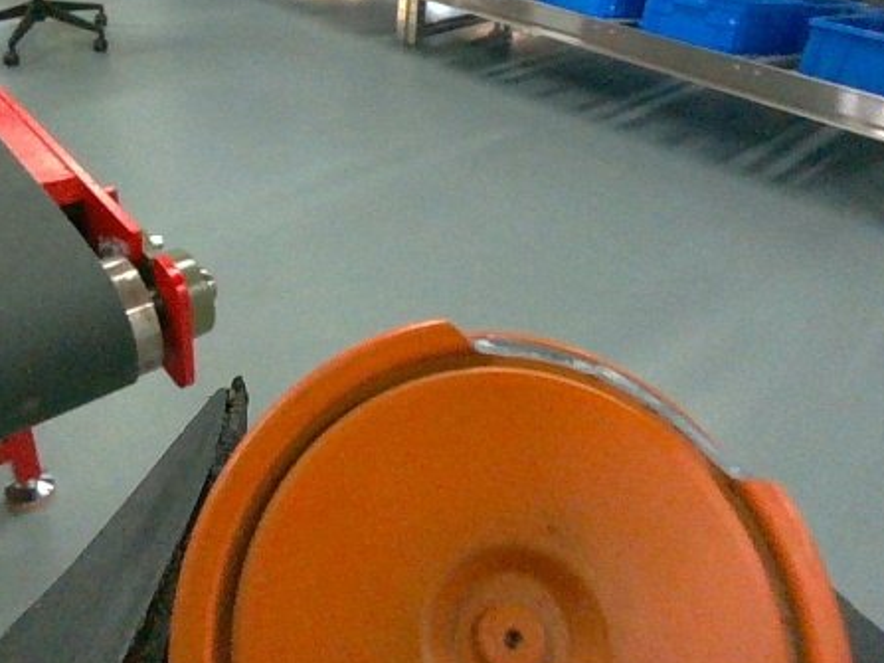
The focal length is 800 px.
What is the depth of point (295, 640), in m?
0.067
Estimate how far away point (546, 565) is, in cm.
6.5
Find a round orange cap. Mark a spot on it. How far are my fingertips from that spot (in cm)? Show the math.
Where the fingertips would meet: pixel (397, 410), depth ≈ 10.1 cm
Round orange cap: pixel (489, 531), depth ≈ 6.4 cm
Ahead = object depth − fingertip depth = 6.4 − 10.1 = -3.7 cm
Right of the fingertips ≈ 0.4 cm
Down from the fingertips ≈ 0.2 cm
Straight-line distance = √(ahead² + right² + down²) = √((-3.7)² + 0.4² + 0.2²) = 3.7 cm
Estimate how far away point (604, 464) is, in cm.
6.5
